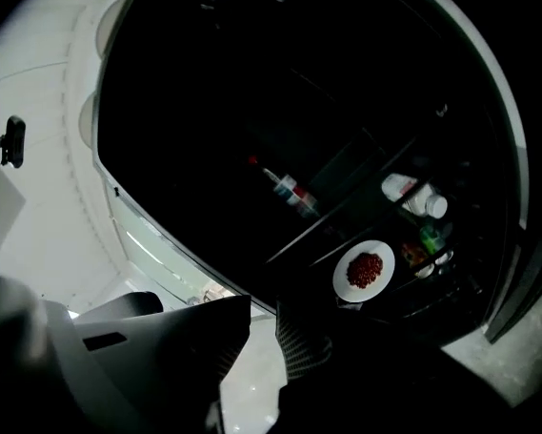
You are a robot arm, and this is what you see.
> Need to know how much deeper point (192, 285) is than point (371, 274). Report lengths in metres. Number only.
1.306
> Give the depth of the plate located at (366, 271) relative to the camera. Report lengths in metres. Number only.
0.268
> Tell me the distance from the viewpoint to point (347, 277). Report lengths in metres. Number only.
0.302
